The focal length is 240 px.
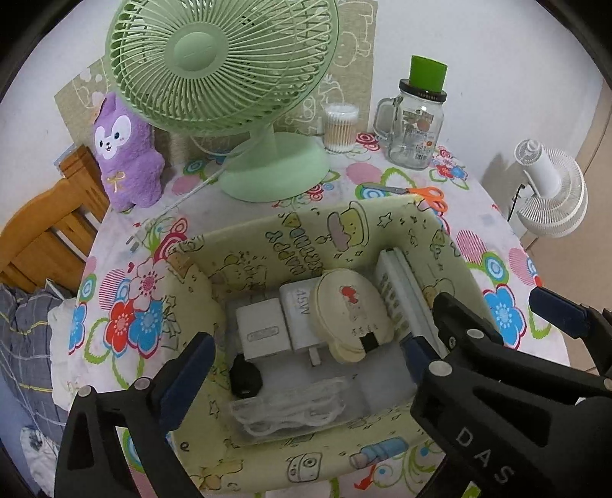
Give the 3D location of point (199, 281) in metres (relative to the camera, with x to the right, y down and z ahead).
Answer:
(-0.082, 0.010, 0.164)

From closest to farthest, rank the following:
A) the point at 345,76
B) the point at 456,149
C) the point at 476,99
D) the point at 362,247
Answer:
the point at 362,247, the point at 345,76, the point at 476,99, the point at 456,149

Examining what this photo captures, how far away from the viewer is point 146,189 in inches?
11.67

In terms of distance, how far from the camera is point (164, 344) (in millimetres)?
109

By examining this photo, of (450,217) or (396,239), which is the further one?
(450,217)

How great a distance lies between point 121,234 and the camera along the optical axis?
290mm

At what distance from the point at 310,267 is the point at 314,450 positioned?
0.453 feet

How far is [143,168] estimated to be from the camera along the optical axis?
0.272 metres

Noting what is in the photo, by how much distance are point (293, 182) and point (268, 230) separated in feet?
0.567

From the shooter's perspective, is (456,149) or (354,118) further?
(456,149)

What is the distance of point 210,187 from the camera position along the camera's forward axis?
325mm

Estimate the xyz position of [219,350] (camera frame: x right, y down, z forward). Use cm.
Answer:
(-7.1, 6.6, 17.0)

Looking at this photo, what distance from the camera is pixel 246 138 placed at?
1.227 feet

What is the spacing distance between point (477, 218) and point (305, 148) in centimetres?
28.5

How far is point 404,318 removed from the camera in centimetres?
16.9

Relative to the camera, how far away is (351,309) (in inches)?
7.11

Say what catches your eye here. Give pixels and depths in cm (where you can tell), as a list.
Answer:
- pale yellow cartoon-print fabric box (306, 218): 15.7 cm
- purple plush (122, 153): 23.8 cm
- glass mug jar (417, 126)
- green desk fan (230, 69)
- cream round case (348, 307): 18.1 cm
- cotton-swab jar (340, 126): 31.8 cm

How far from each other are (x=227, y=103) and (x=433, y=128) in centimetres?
28.1
